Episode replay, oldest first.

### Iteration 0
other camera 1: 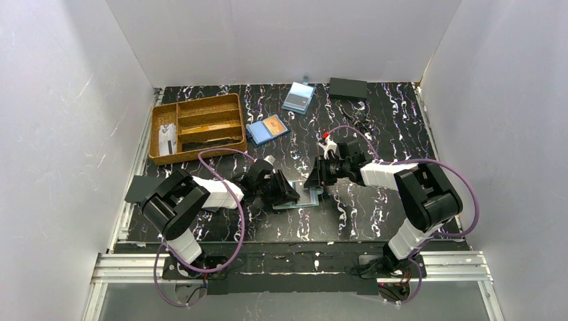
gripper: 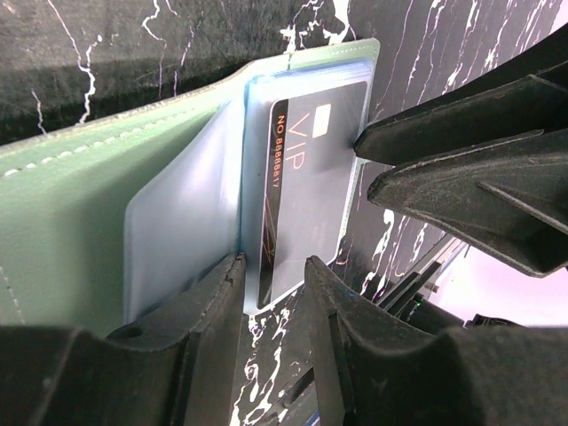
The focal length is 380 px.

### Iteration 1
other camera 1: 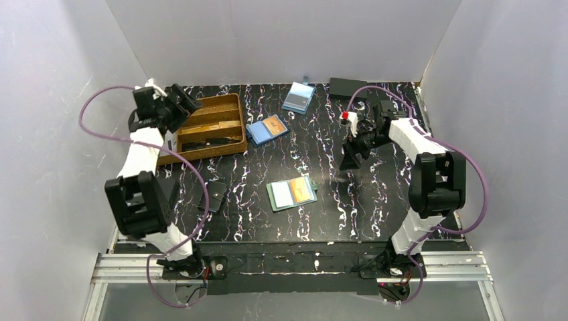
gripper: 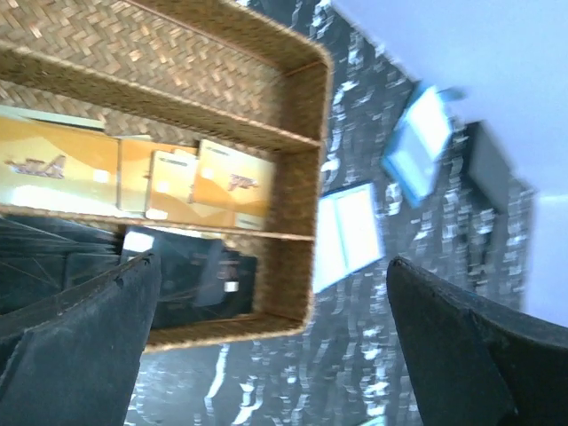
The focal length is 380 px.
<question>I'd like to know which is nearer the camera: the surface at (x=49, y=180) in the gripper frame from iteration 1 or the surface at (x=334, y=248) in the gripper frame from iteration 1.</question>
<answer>The surface at (x=49, y=180) in the gripper frame from iteration 1.</answer>
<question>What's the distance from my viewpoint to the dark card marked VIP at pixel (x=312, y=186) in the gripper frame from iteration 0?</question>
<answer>14.8 centimeters.</answer>
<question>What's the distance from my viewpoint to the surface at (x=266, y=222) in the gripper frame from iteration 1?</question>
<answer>37.6 centimeters.</answer>
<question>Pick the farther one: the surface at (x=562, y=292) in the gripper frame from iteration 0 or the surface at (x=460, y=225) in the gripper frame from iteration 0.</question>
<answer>The surface at (x=562, y=292) in the gripper frame from iteration 0.</answer>
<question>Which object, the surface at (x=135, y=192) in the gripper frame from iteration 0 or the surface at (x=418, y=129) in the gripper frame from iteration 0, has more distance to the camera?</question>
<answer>The surface at (x=418, y=129) in the gripper frame from iteration 0.</answer>
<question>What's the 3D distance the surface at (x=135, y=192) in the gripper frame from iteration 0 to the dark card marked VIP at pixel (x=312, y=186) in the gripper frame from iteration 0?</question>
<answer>7.1 centimeters.</answer>
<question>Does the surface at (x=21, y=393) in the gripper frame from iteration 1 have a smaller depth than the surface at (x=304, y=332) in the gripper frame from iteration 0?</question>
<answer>Yes.</answer>
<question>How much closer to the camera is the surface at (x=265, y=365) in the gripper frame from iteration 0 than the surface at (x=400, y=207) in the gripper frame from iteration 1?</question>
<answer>31.4 centimeters.</answer>
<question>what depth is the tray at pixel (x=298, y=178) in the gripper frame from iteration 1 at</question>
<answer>36.7 centimeters.</answer>
